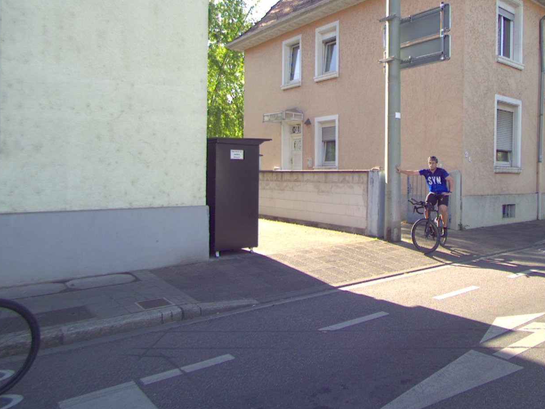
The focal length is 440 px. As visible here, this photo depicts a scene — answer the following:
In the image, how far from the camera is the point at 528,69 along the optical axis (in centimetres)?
1344

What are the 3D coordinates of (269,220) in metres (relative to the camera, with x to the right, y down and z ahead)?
(-0.08, 0.43, 12.91)

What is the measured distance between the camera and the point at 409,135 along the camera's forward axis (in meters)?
13.1

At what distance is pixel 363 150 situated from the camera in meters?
14.7

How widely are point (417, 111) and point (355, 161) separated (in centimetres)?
298

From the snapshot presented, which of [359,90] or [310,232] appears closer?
[310,232]

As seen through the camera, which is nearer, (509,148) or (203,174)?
(203,174)

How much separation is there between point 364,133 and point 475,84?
13.1 ft

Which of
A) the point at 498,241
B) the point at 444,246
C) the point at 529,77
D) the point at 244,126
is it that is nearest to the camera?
the point at 444,246

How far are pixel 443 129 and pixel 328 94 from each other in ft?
17.0

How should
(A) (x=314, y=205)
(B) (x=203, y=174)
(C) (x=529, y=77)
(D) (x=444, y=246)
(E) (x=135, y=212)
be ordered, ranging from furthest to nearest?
(C) (x=529, y=77), (A) (x=314, y=205), (D) (x=444, y=246), (B) (x=203, y=174), (E) (x=135, y=212)

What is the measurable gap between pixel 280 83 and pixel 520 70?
930cm

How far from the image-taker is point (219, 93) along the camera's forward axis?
104 ft

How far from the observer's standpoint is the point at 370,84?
1430cm

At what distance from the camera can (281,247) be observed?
8404 millimetres

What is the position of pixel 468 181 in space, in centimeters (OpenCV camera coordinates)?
(545, -61, 1179)

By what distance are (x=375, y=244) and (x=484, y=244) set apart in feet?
9.30

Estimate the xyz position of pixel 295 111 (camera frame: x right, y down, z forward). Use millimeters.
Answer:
(891, -3488, 17065)

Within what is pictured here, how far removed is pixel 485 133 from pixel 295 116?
7.34 m

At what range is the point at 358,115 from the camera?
48.5 feet

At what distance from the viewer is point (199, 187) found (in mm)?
7340

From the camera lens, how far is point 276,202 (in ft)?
42.7

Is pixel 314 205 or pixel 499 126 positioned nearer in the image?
pixel 314 205
